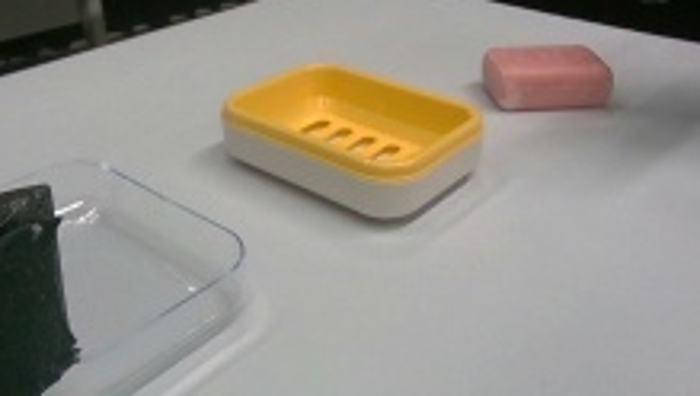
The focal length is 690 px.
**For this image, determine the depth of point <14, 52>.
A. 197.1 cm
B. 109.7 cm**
A.

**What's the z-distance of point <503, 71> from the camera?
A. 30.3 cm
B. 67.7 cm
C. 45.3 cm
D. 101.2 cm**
C.

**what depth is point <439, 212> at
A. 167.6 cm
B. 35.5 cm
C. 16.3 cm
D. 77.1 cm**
B.

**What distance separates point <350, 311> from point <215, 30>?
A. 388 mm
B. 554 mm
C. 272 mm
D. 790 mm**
A.

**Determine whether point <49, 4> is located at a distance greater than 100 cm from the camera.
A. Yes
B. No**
A.

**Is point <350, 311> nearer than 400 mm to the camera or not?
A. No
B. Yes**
B.

